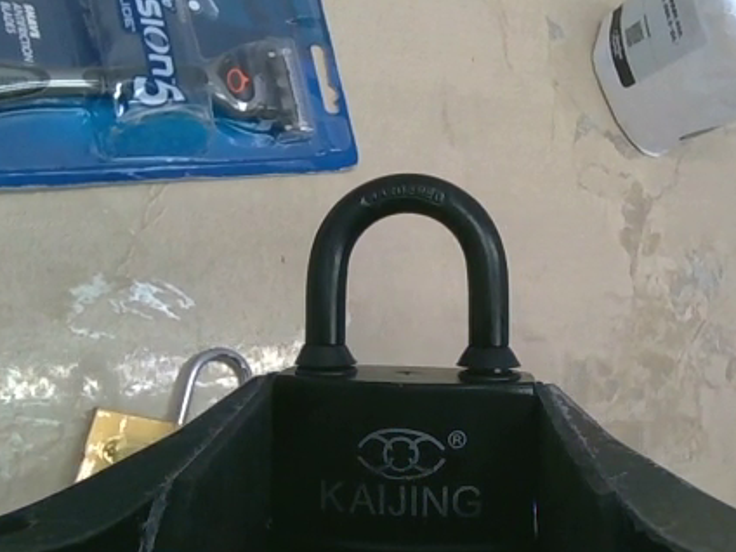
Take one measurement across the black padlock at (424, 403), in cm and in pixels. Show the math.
Physical size ≈ 5.0 cm
Opposite edges: (275, 403), (537, 403)
Size in pixels = 537 - 275 = 262 px
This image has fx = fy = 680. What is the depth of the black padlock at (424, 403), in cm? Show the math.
Depth = focal length · physical size / size in pixels = 680 · 5.0 / 262 = 13.0 cm
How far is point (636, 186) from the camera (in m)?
0.49
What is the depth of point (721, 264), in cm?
53.6
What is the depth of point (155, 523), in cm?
8.0
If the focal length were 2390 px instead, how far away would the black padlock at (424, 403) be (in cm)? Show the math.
Depth = focal length · physical size / size in pixels = 2390 · 5.0 / 262 = 45.6 cm
